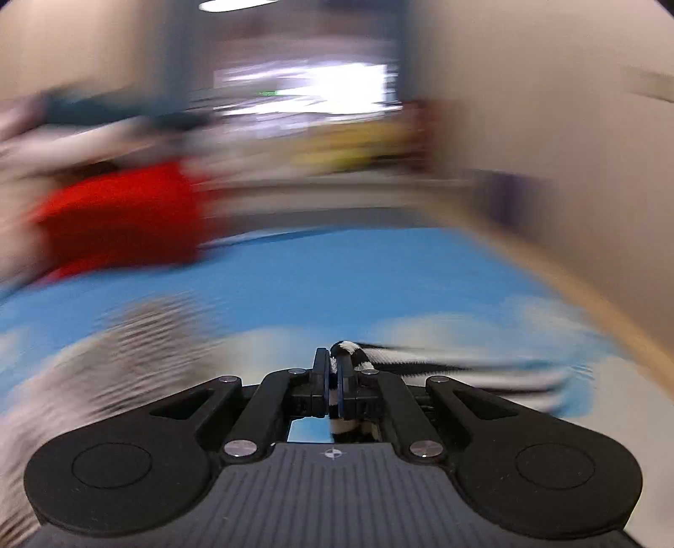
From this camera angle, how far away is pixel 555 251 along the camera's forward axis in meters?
0.89

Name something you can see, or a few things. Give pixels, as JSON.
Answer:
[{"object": "striped cloth", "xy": [350, 352]}]

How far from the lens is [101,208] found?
1.947ft

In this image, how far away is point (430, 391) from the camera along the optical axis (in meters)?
0.09

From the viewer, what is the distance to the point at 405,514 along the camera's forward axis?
0.132 feet

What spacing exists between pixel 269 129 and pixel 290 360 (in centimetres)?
173.4

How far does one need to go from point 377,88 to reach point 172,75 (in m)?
1.20

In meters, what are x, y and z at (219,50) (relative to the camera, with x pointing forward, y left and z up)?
(1.540, 0.742, 1.528)

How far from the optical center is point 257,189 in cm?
116.3

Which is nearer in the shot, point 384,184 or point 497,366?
point 497,366

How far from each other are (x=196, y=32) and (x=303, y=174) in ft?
4.19

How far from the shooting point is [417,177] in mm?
1273

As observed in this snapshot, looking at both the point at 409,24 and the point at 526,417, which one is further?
the point at 409,24

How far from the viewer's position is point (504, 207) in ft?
3.38

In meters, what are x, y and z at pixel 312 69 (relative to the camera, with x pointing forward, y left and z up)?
(1.725, 0.134, 1.416)

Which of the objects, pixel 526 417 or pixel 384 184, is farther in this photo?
pixel 384 184

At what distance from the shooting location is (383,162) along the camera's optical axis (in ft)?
4.25

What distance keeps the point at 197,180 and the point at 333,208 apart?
21.80 inches
